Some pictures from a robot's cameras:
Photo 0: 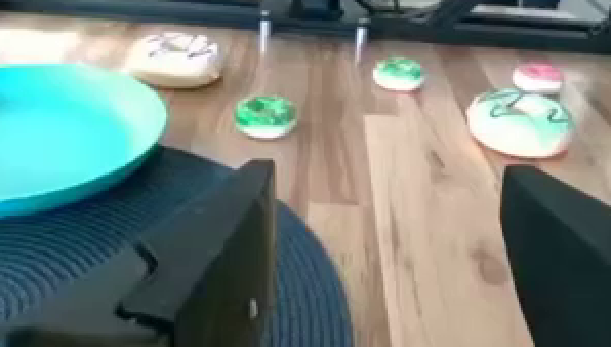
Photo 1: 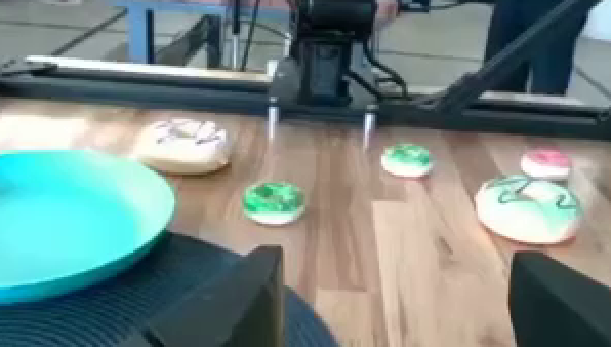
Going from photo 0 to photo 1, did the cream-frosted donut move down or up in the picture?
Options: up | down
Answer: down
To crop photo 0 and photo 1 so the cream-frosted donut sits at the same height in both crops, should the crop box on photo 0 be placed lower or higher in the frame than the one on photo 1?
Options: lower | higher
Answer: higher
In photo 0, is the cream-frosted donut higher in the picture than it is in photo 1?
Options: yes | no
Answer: yes
